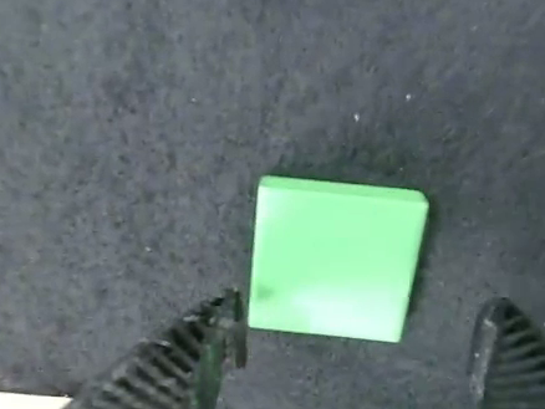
The width across the green square works out to 3.7 cm.
The green square appears at a camera distance of 12.5 cm.
